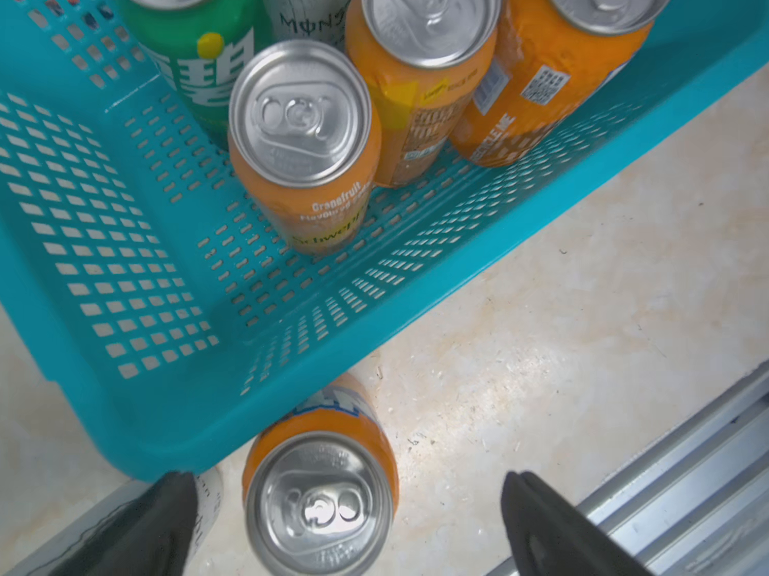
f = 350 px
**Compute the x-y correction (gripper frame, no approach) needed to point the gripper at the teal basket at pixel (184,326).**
In the gripper's own frame, pointing the fingers straight at the teal basket at pixel (184,326) calls for a shift of 9.0 centimeters left and 2.6 centimeters down.

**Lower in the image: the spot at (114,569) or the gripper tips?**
In the image, the spot at (114,569) appears lower than the gripper tips.

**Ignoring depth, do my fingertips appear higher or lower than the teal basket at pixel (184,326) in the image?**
The fingertips are lower in the image.

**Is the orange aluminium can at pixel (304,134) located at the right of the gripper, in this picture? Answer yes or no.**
no

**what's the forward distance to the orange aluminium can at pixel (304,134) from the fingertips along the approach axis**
It's 7.5 centimeters.

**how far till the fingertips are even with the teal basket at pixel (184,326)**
10.8 centimeters forward.

